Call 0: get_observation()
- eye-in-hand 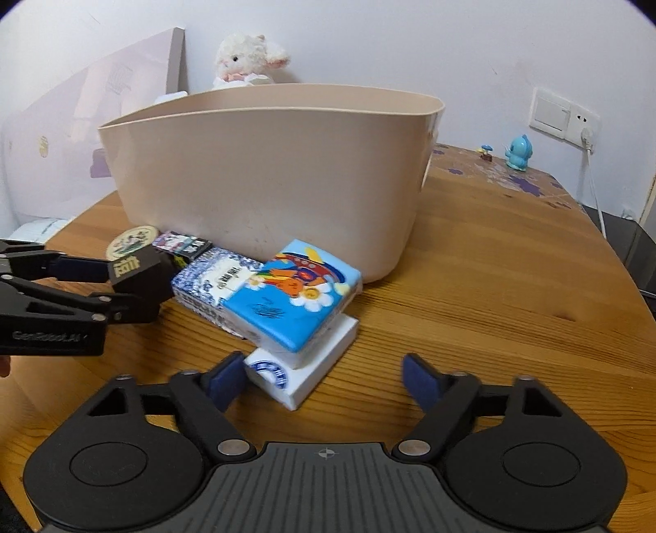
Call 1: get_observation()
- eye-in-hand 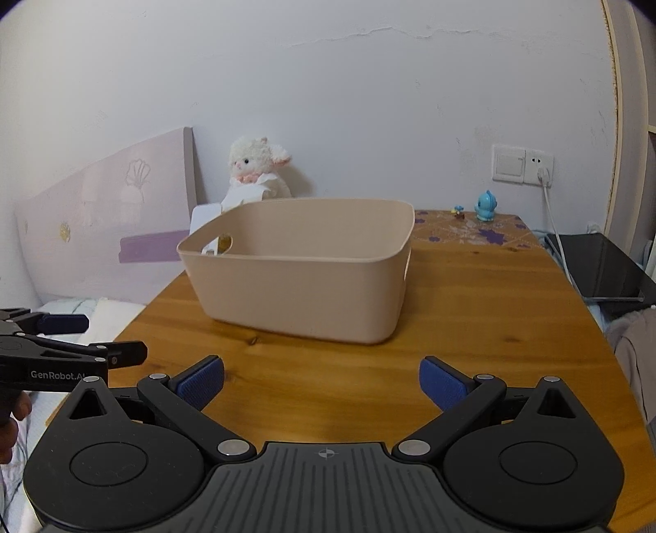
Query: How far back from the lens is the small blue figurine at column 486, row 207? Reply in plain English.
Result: Roughly 633 mm from the viewpoint.
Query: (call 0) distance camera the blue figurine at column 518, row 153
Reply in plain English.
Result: Maybe 460 mm.
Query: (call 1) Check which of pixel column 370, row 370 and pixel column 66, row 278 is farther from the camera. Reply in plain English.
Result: Pixel column 66, row 278, I'd say.
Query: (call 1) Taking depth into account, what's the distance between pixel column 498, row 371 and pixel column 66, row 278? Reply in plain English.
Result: Approximately 1638 mm.
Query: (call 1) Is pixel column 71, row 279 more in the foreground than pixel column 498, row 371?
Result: Nope.
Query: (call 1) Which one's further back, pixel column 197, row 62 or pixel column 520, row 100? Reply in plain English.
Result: Pixel column 197, row 62 is further.
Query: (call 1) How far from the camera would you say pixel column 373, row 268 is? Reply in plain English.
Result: Its depth is about 286 mm.
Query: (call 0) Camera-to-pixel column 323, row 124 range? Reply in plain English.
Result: That's 132 mm.
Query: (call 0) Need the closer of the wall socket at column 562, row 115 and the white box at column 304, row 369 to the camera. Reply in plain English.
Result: Looks like the white box.
